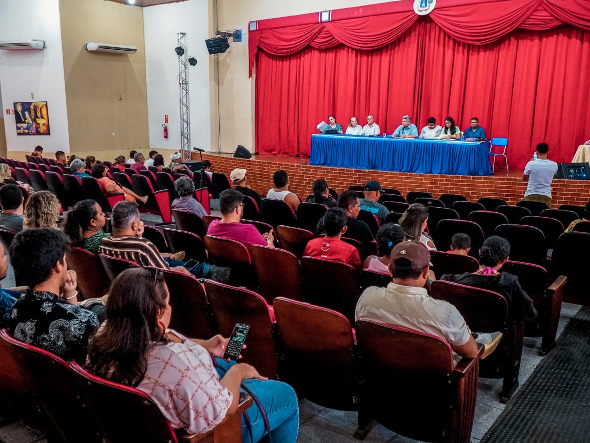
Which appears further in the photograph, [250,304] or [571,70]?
[571,70]

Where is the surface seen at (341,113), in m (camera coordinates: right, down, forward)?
(1.13, -2.63, 12.11)

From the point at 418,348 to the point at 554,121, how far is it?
355 inches

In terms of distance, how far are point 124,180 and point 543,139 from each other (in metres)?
7.82

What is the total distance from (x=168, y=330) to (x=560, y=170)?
26.9 feet

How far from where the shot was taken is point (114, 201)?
22.2 ft

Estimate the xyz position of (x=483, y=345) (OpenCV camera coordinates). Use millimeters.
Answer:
(888, 587, 2375)

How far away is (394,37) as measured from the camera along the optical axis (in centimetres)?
1063

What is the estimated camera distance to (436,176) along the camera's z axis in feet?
29.8

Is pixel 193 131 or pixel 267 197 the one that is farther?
pixel 193 131

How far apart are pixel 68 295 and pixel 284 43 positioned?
10.7 meters

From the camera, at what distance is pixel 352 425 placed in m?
2.59

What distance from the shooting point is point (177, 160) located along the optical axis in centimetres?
1079

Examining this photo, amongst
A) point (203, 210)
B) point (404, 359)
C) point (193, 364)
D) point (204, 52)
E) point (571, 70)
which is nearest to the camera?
point (193, 364)

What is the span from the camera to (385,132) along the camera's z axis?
37.8ft

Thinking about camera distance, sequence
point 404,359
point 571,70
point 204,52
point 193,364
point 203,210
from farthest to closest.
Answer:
1. point 204,52
2. point 571,70
3. point 203,210
4. point 404,359
5. point 193,364

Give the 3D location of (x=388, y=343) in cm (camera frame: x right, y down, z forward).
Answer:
(40, 53, 216)

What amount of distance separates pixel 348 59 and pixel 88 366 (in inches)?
435

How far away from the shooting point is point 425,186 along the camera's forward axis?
363 inches

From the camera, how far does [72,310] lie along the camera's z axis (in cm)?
195

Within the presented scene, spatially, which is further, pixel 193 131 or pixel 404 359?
pixel 193 131

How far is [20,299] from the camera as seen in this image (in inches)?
78.2

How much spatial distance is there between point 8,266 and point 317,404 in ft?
14.6
